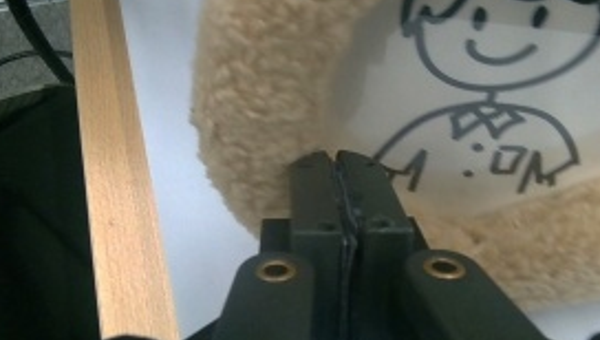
Input: Distance from camera: which is greater, point (270, 34) or the printed cartoon boy seen at (497, 62)? Format: JSON
Output: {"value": "printed cartoon boy seen at (497, 62)"}
Input: what is distance between point (270, 34) and point (250, 51)
Answer in centimeters. Format: JSON
Output: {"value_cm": 0.5}
Input: From the camera, how far is point (274, 182)? Answer in centimeters. Format: JSON
Output: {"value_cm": 8.9}
Input: How far is point (581, 126) from me, looking through this camera? Answer in centimeters. Format: JSON
Output: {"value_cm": 11.5}
Input: what depth is point (232, 299) at
Answer in centimeters. Format: JSON
Output: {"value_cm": 6.6}
Input: Estimate depth: point (250, 51). Answer in centimeters. Format: JSON
Output: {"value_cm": 8.4}
Input: Distance between point (402, 255) and the printed cartoon boy seen at (497, 62) please
Answer in centimeters. Format: JSON
Output: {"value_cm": 5.1}
Input: How far does point (402, 255) lie from the point of view of this shot? Answer in centimeters. Format: JSON
Output: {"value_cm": 7.9}
